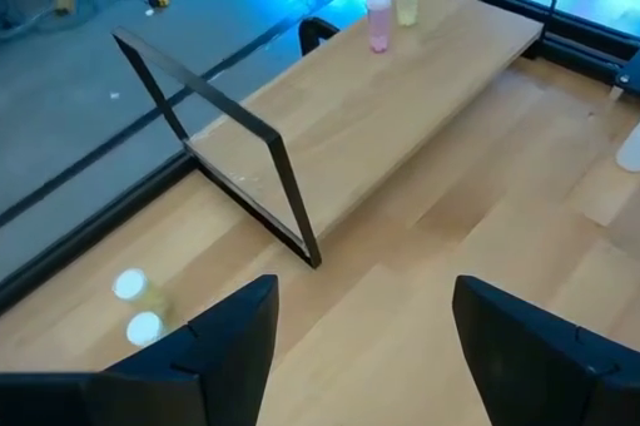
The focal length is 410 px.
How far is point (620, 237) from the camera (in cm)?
38.0
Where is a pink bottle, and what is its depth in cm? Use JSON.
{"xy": [376, 19], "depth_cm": 46.8}
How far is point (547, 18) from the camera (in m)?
0.529
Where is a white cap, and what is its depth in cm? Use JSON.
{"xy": [144, 327], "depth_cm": 31.6}
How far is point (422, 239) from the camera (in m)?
0.401
